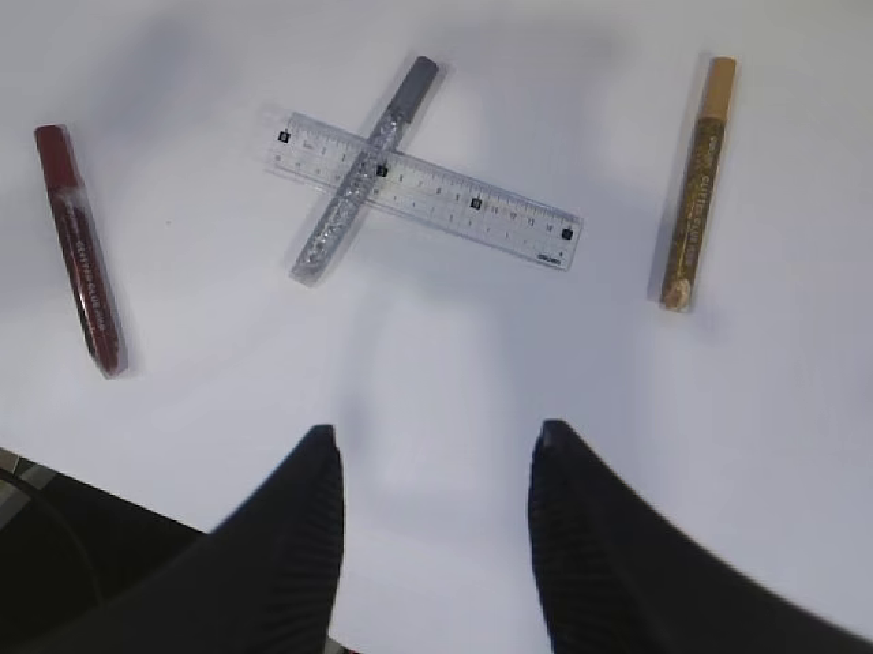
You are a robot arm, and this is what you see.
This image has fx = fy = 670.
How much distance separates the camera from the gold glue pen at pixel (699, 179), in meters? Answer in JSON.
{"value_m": 0.338}
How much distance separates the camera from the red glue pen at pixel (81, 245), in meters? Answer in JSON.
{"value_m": 0.335}
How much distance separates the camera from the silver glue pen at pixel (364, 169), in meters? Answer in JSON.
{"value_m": 0.343}
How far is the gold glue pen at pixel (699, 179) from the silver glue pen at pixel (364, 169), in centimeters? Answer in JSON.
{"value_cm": 16.9}
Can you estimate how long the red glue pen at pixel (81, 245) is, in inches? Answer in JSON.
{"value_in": 5.1}
